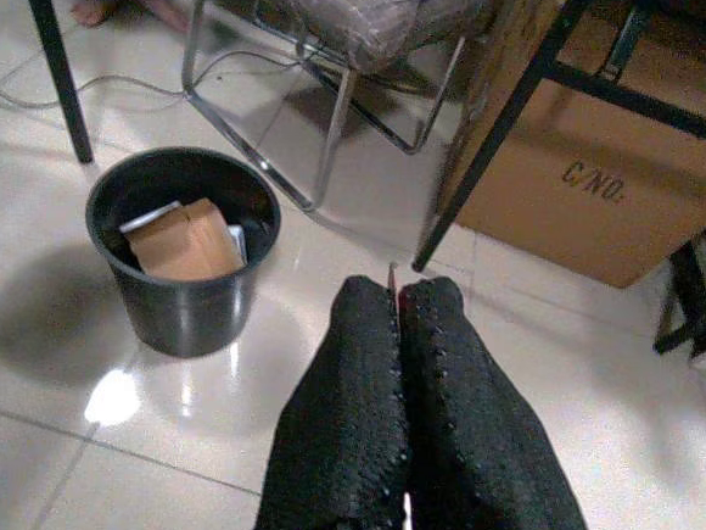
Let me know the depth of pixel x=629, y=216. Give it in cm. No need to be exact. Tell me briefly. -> Estimated at 101 cm.
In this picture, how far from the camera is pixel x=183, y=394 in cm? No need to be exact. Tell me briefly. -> I'd say 81 cm.
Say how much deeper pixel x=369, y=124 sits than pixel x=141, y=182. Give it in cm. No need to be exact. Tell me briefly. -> About 55 cm.
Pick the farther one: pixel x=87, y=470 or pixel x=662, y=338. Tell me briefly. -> Pixel x=662, y=338 is the more distant one.
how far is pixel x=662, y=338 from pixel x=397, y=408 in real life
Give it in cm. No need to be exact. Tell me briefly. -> They're about 124 cm apart.
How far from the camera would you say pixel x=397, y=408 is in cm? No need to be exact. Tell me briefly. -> Somewhere near 6 cm.
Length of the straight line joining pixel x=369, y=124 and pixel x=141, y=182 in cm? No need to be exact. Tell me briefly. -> ~70 cm
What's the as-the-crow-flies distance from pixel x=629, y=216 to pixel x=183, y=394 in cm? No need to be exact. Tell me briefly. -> Straight line: 92 cm.
